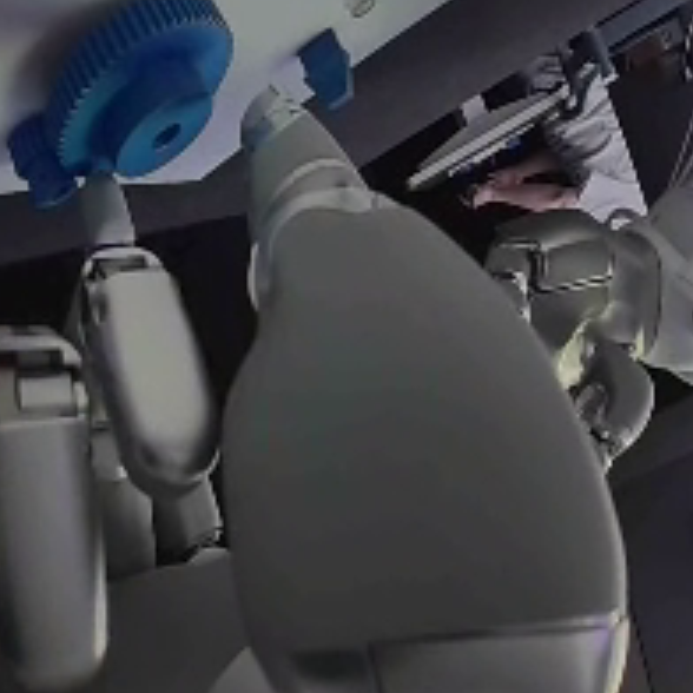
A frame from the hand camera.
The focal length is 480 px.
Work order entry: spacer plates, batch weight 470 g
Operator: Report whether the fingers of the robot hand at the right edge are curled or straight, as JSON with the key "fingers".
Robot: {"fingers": "curled"}
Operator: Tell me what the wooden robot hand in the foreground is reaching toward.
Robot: The hand isn't wooden but smooth and grey, and it is reaching toward a blue toothed part.
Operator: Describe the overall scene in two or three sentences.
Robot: A grey robotic hand with jointed fingers reaches toward a pale surface holding blue parts, one of them round and toothed. Another grey robotic hand is visible at the right. In the background, a person's arm can be seen near a flat, thin-edged object.
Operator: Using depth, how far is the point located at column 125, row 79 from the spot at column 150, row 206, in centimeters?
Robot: 23.5 centimeters
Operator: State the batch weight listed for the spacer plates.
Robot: 470 g
